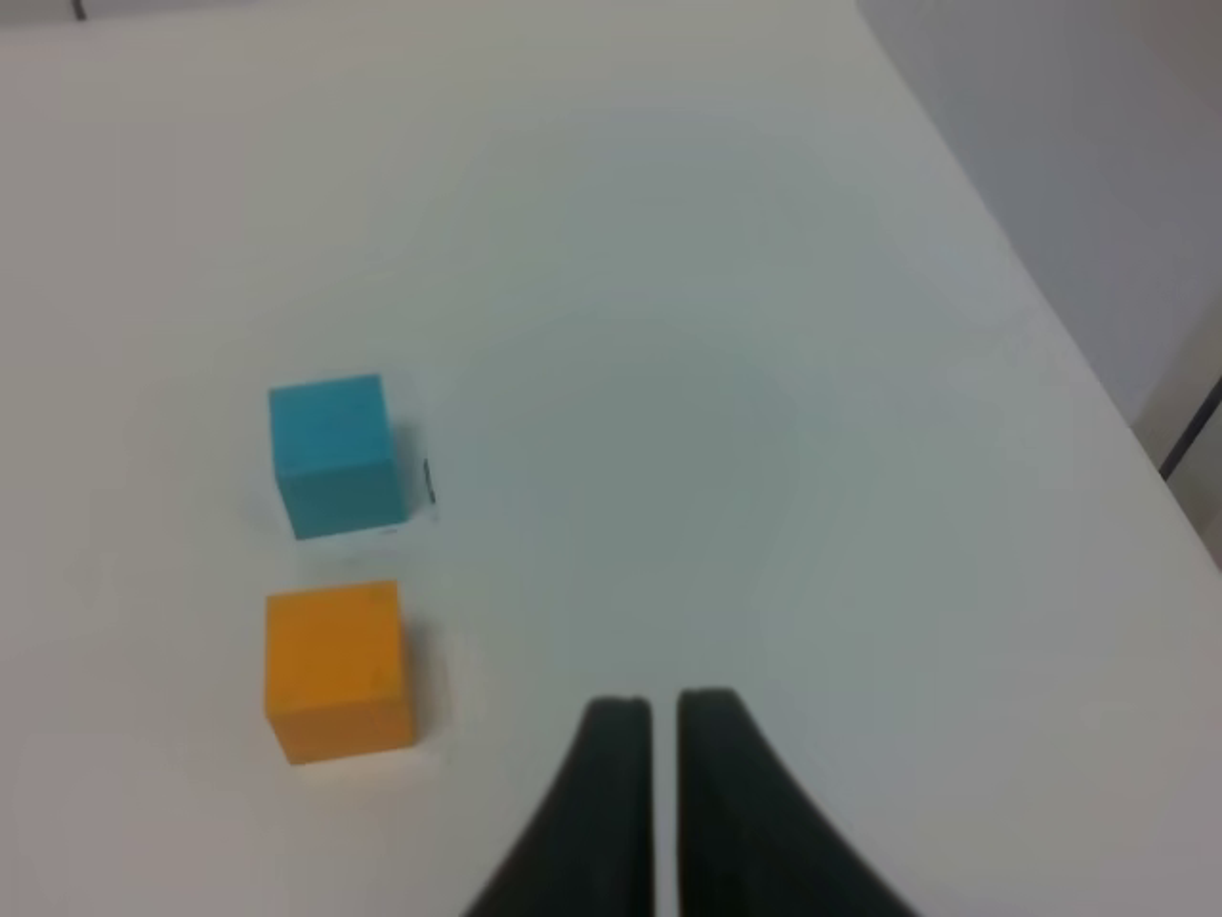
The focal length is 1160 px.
A curtain is raised over the photo from its bottom edge. Which of the orange cube at <337, 688> or the matte blue cube at <333, 444> gets covered first? Answer: the orange cube
Cropping slivers off the image's lower edge, which object is lost sooner, the orange cube at <337, 688> or the matte blue cube at <333, 444>? Answer: the orange cube
After spinning the image half a turn, is the matte blue cube at <333, 444> on the right-hand side? Answer: yes
If the camera pans steadily, which direction, left or right, keeps the matte blue cube at <333, 444> in view the longest? Answer: left
To lose sight of the orange cube at <337, 688> as quickly as possible by panning, which way should the camera go, right or left? Answer: right
